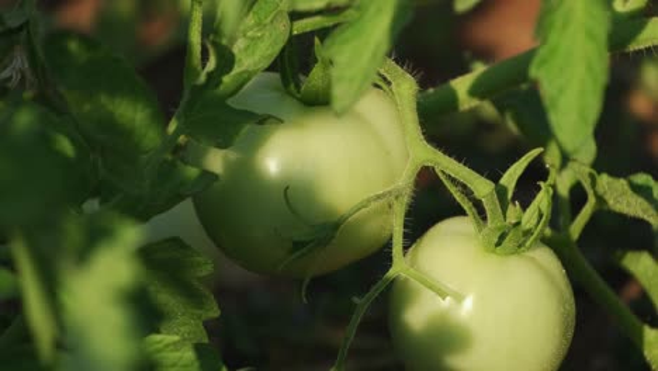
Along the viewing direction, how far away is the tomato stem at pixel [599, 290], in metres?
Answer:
The tomato stem at pixel [599, 290] sits about 0.644 m away.
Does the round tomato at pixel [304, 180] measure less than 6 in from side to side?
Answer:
Yes
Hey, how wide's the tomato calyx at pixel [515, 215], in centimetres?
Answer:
That'd be about 2.9 cm.
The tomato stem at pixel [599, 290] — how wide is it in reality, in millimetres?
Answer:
Best guess: 6 mm.
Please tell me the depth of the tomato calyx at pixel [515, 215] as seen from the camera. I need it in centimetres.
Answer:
About 55.5 cm.
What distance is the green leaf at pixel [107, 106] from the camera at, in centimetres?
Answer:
51.7 cm.
